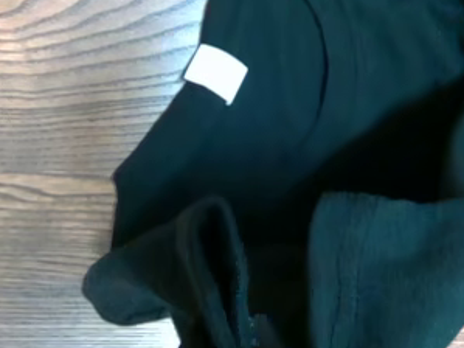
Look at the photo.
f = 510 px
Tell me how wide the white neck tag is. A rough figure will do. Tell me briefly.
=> It's about 0.03 meters across.
